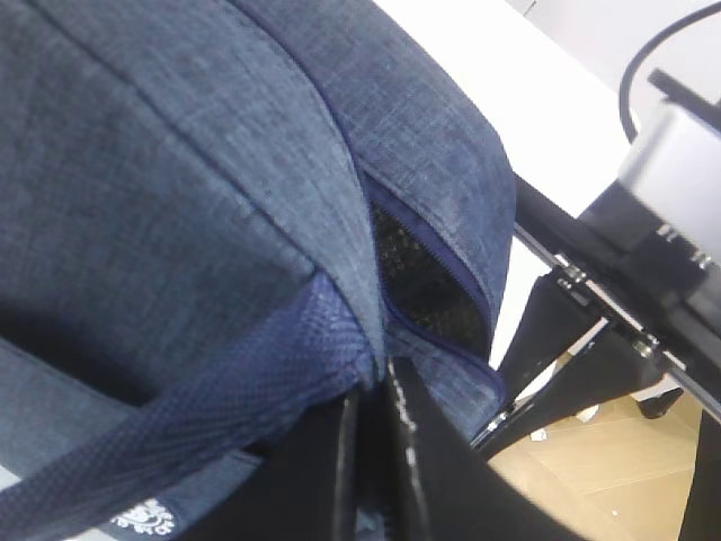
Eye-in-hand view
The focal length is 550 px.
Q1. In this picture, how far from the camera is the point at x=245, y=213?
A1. 3.4 in

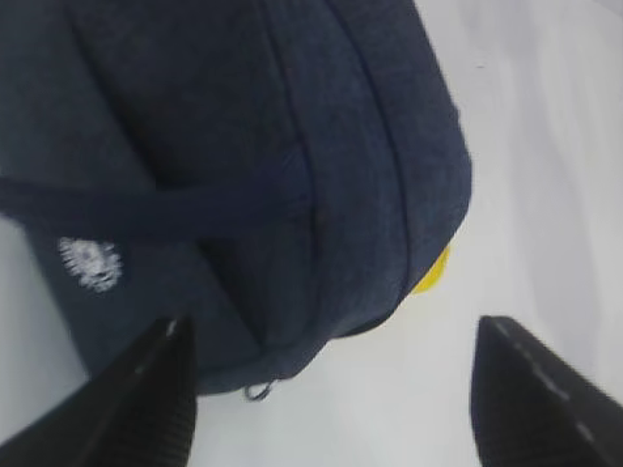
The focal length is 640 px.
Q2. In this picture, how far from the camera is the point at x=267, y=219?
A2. 7.8 in

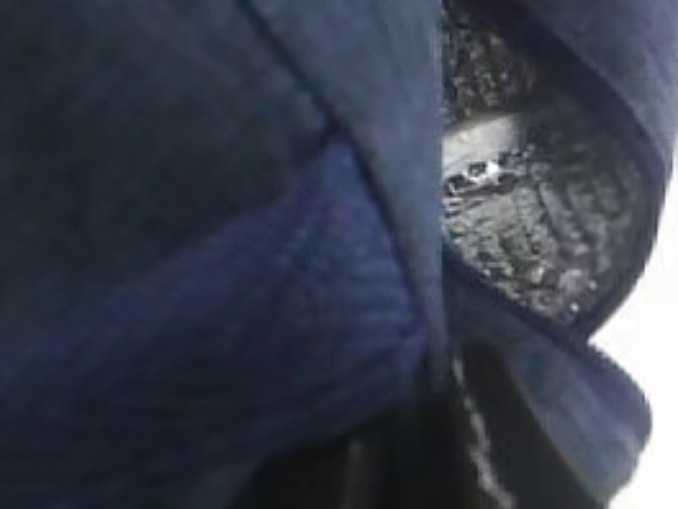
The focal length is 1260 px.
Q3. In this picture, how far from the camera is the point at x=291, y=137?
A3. 4.1 in

